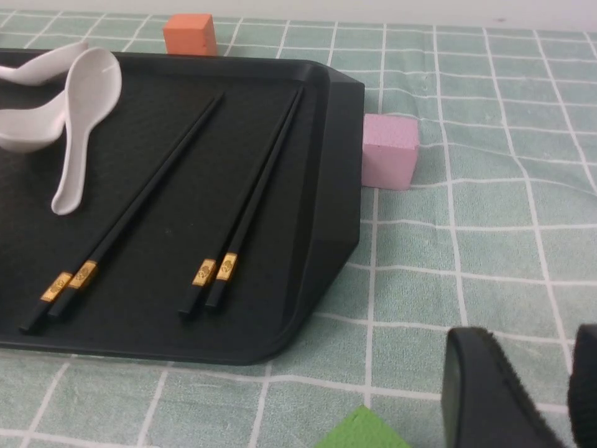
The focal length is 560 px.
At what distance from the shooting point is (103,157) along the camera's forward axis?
0.366 m

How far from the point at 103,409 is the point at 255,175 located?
164mm

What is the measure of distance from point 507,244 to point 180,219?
0.604 feet

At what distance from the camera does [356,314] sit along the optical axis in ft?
0.910

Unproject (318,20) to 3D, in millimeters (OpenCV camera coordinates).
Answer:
(18, -192, 535)

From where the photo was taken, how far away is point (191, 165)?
0.360 m

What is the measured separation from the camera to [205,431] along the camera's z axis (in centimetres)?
23.1

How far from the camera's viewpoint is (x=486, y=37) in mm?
508

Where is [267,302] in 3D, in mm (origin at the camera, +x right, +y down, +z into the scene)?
(-15, 39, 281)

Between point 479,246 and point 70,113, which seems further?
point 70,113

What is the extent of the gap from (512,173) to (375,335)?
15.8 cm

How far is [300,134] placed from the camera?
1.271 feet

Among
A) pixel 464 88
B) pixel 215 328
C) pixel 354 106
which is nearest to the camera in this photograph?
pixel 215 328

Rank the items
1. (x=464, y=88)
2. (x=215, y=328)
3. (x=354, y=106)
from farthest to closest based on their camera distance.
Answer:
(x=464, y=88) → (x=354, y=106) → (x=215, y=328)

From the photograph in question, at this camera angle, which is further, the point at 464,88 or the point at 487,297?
the point at 464,88

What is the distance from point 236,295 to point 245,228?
0.145ft

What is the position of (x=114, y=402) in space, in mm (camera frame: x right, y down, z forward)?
(-78, 76, 240)

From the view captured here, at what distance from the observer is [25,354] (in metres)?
0.257

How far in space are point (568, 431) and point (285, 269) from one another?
0.483 ft

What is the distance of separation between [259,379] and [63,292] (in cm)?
10.9

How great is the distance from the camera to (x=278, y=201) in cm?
33.6

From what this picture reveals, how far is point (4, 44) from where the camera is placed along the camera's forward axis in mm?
491

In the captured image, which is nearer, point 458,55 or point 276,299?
point 276,299
